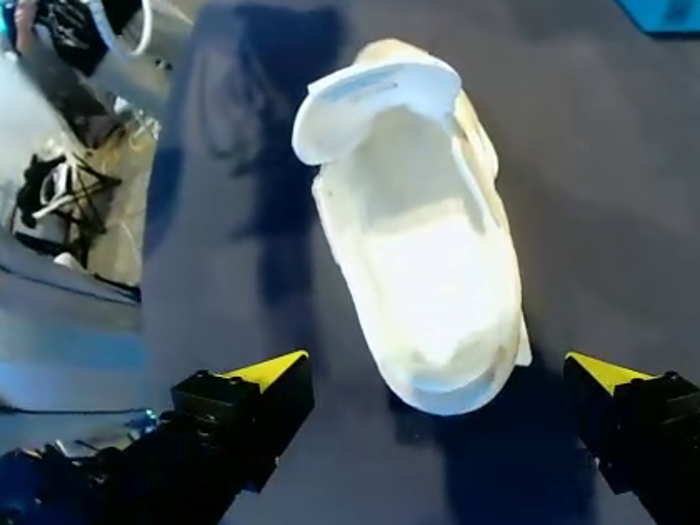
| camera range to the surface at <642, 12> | 0.199 metres. |
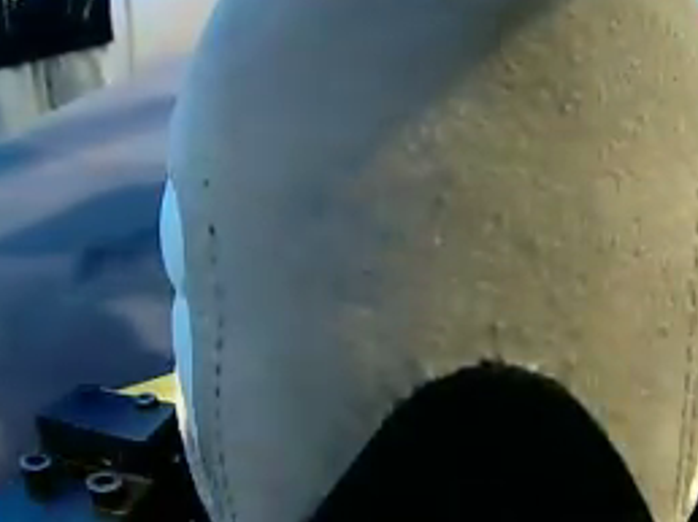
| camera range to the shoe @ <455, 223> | 0.055 metres. |
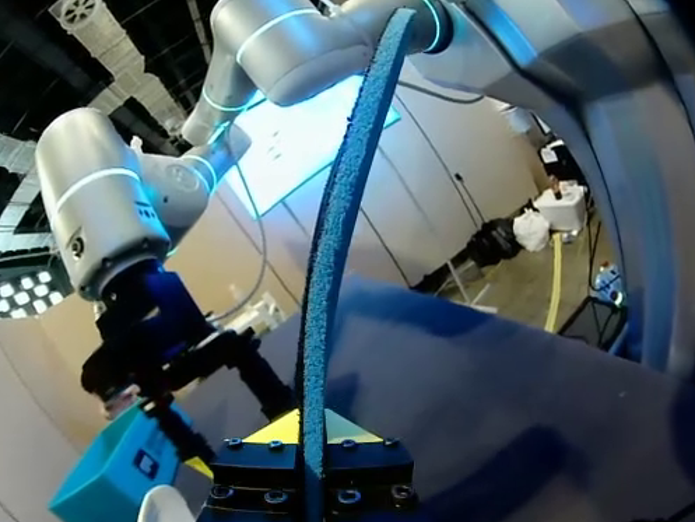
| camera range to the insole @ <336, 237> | 0.073 metres. |
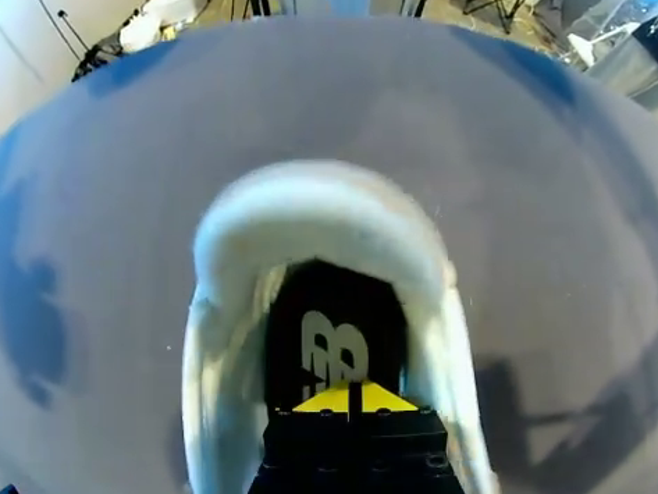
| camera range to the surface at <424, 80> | 0.200 metres. |
